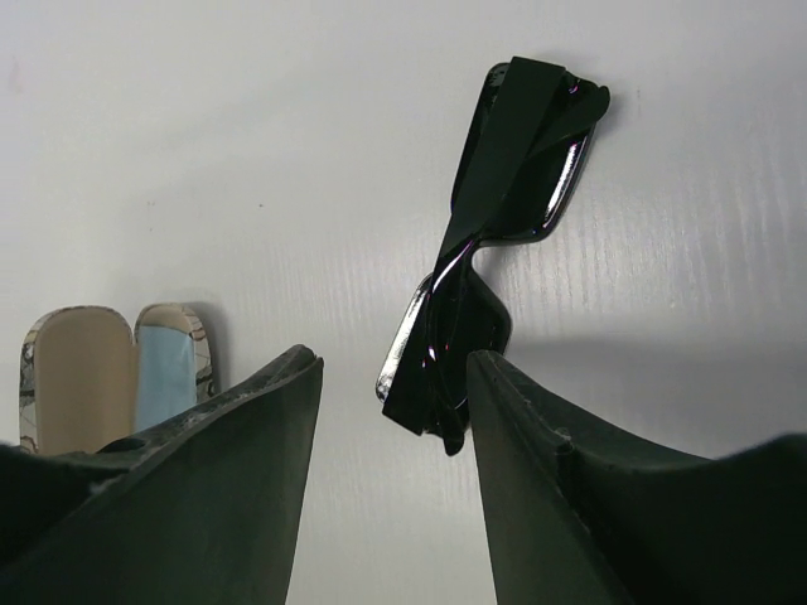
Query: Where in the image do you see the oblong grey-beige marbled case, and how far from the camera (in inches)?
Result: 78,372, 9.9 inches
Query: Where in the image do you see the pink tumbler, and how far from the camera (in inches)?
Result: can't see any pink tumbler
